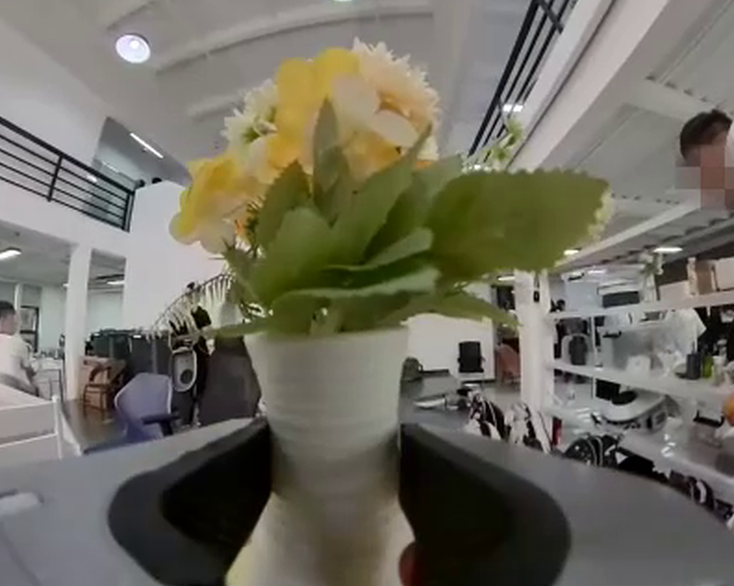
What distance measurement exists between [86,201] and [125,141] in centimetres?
139.0

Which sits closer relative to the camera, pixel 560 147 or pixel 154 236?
pixel 560 147

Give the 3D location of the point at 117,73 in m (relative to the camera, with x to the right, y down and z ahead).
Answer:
(-3.847, -3.568, 2.703)

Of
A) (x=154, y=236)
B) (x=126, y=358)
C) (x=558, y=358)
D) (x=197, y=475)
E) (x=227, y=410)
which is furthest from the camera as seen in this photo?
(x=154, y=236)

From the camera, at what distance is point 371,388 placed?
0.09 m

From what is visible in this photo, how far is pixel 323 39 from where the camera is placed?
134.84 inches

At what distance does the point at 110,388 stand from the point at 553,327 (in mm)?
4766

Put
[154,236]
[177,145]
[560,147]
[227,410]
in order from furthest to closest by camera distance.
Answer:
1. [177,145]
2. [154,236]
3. [560,147]
4. [227,410]

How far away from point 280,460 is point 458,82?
16.509 ft

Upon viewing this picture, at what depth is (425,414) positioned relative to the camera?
3116mm

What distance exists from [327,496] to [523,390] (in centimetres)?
284.9

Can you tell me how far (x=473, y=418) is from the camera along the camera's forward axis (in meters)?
2.00

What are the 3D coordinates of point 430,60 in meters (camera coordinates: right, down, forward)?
(1.150, -3.779, 3.811)

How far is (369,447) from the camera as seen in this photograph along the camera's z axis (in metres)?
0.10

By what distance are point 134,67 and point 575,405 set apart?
7404 millimetres

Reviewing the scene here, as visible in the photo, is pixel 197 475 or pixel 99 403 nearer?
pixel 197 475

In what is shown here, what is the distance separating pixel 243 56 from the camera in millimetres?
3423

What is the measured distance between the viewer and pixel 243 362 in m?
1.40

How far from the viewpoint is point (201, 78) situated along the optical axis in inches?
141.18

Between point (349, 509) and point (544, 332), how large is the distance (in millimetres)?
2692

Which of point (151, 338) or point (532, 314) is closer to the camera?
point (532, 314)

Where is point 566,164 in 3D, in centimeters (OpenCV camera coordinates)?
(164.6, -102.8, 196.3)

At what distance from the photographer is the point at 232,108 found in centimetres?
428.0
